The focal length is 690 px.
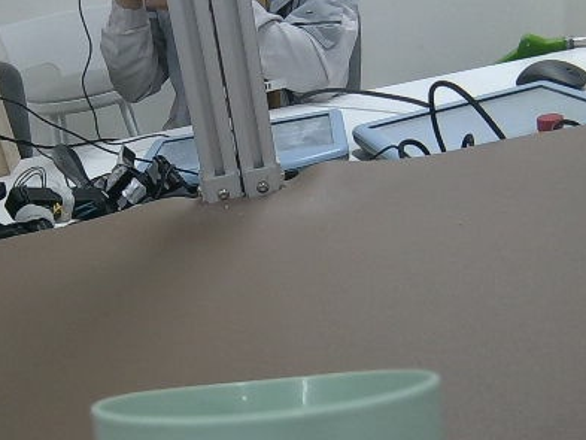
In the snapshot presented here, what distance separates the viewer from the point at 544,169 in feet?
1.804

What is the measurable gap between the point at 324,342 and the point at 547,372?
0.108m

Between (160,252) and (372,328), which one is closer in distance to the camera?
(372,328)

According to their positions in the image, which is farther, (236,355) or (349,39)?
(349,39)

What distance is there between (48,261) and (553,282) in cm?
35.4

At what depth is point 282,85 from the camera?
1307 millimetres

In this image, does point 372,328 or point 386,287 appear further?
point 386,287

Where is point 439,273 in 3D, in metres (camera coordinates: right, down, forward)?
(0.087, 0.032, 0.422)

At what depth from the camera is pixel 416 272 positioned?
425 mm

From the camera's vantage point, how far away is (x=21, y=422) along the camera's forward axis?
33.6 cm

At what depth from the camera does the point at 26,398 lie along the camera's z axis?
354mm

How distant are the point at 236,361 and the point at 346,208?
0.661ft

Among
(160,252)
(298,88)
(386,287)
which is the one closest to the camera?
(386,287)

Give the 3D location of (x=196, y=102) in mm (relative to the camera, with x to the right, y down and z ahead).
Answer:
(-76, -92, 540)

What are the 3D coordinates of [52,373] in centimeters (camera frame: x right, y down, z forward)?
(-13.3, 8.5, 37.4)

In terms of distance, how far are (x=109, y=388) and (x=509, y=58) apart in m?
1.221

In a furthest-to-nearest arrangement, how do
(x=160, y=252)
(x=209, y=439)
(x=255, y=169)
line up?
(x=255, y=169) > (x=160, y=252) > (x=209, y=439)

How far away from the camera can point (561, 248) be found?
0.429 metres

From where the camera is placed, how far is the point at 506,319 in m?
0.368

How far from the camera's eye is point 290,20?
136.8cm

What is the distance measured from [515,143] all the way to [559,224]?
0.543 ft

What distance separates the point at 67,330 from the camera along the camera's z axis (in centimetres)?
41.6

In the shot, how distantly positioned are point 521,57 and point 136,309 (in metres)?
1.148
